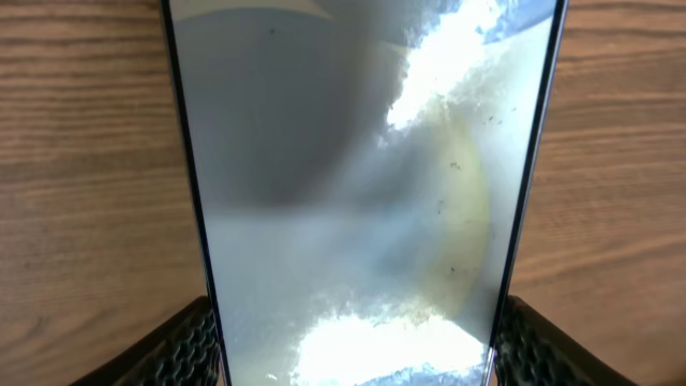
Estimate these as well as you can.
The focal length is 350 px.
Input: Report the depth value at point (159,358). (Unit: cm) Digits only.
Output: 6.5
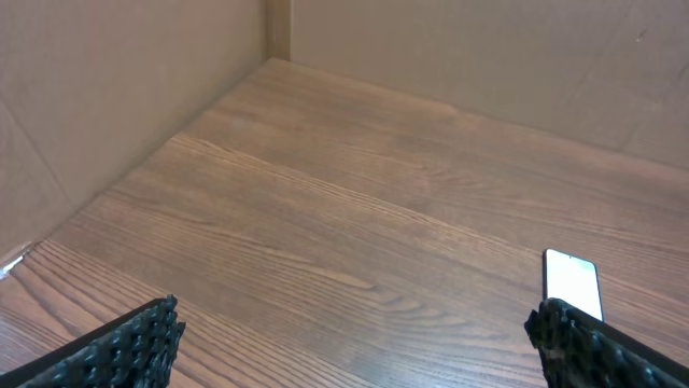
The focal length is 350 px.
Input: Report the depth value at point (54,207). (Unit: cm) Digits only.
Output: 49.6
